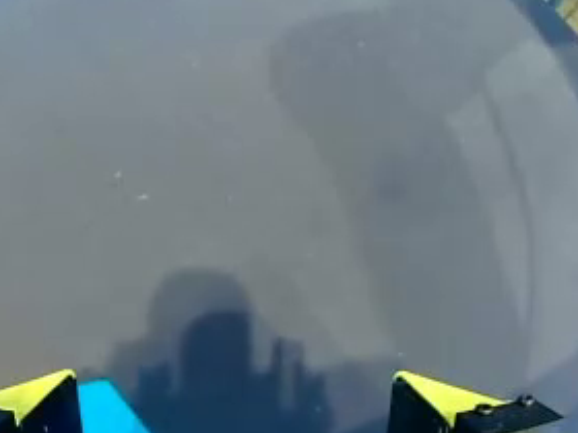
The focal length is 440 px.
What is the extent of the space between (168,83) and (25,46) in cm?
15.4

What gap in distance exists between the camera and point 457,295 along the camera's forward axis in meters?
0.324

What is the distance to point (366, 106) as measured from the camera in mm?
359

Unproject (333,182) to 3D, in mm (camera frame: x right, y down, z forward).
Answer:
(34, -26, 335)

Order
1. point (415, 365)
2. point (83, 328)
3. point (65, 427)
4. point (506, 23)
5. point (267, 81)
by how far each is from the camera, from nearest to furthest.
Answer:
point (65, 427) → point (83, 328) → point (415, 365) → point (267, 81) → point (506, 23)

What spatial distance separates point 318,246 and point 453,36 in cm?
26.7

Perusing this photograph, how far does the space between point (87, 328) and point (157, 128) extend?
0.163 metres

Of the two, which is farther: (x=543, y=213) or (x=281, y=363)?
(x=543, y=213)

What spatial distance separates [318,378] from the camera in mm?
293

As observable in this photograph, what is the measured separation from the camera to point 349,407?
0.952ft

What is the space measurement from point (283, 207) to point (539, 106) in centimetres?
29.8

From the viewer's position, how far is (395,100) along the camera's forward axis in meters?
0.366

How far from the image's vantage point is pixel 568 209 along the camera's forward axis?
0.365 meters

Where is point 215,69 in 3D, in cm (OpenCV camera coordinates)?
(-6.0, -12.5, 35.0)

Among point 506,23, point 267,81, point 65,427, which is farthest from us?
point 506,23

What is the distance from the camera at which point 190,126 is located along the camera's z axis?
0.332 metres

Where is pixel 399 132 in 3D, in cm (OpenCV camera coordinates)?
(9.4, -7.0, 35.7)

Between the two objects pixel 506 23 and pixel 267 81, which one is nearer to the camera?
pixel 267 81

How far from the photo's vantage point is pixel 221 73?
350mm

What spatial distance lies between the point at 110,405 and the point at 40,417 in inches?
7.59

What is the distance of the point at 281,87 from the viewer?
35.3cm

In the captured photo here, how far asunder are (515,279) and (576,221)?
0.106m

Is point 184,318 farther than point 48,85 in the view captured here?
No
